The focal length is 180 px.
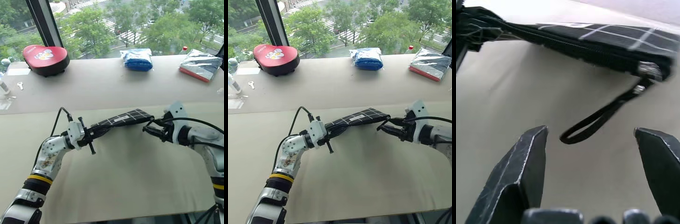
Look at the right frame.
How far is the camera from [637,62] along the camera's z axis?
113mm

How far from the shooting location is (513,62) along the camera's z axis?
27.8 cm

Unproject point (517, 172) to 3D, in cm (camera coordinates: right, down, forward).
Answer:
(-1.7, 2.0, 6.1)

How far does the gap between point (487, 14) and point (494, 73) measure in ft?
0.31

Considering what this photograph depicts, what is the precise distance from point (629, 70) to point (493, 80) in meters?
0.21

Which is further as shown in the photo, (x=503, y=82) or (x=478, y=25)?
(x=503, y=82)

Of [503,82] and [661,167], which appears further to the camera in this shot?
[503,82]

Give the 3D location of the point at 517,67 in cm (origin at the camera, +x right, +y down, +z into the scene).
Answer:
(-7.2, -6.5, 27.0)

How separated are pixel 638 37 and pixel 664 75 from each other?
4.8 centimetres

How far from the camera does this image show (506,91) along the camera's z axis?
25.2 centimetres

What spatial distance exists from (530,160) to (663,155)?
2.00 inches

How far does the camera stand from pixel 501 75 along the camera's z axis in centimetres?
27.2

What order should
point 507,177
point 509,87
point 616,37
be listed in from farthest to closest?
point 509,87, point 616,37, point 507,177

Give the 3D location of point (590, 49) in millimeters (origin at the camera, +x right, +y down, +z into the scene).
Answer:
(16, -44, 128)

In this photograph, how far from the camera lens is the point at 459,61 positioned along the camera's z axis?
219 mm

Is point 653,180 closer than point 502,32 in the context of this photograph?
Yes

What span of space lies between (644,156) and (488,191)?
7.0 cm

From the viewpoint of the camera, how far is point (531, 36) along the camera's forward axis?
0.529 feet

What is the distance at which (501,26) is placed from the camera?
187 mm

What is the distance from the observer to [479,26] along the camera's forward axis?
0.20 metres

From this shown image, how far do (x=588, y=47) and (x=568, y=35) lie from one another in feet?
0.07

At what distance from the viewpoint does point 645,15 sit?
23.8 centimetres

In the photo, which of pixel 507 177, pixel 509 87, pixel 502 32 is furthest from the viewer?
pixel 509 87
